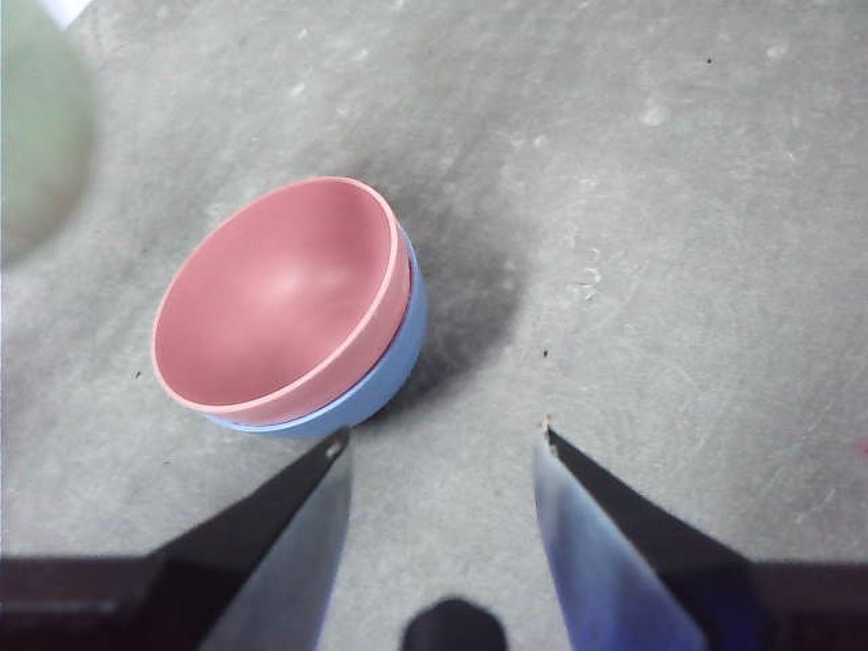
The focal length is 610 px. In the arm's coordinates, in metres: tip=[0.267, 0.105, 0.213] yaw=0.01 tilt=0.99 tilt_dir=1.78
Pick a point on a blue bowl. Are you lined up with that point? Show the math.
Blue bowl: pixel (375, 389)
Spot straight below the gripper: (565, 621)
Gap right in the picture ≈ -0.079 m
Gap up in the picture ≈ 0.101 m
Picture right, in the arm's axes = (cos(yaw), sin(yaw)) = (cos(0.01), sin(0.01)) = (1.000, 0.010)
Picture up, in the arm's axes = (-sin(yaw), cos(yaw)) = (-0.010, 1.000)
Move = gap right · picture right + gap up · picture up = -0.079 · (1.000, 0.010) + 0.101 · (-0.010, 1.000) = (-0.080, 0.100) m
Goal = tip + move = (0.267, 0.105) + (-0.080, 0.100) = (0.187, 0.205) m
Length of the move = √((-0.080)² + 0.100²) = 0.128 m
Lined up (within 0.02 m)? 0.128 ≥ 0.02, so no
